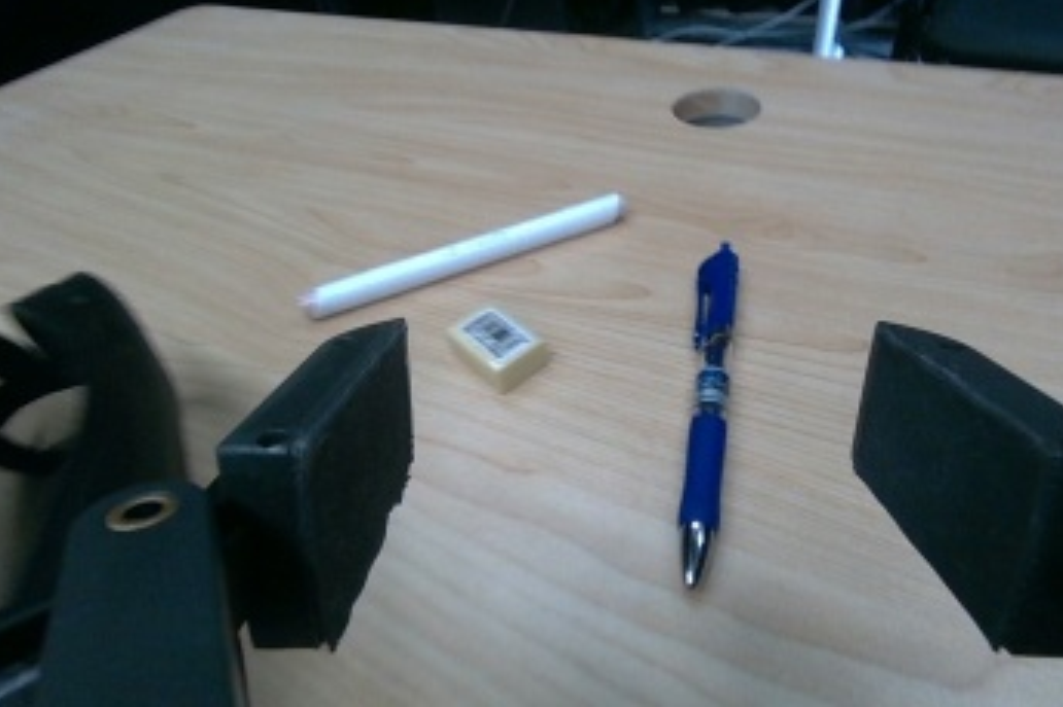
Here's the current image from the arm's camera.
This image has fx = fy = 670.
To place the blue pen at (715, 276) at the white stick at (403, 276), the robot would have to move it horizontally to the left in the image.
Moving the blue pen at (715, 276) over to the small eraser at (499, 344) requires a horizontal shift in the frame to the left.
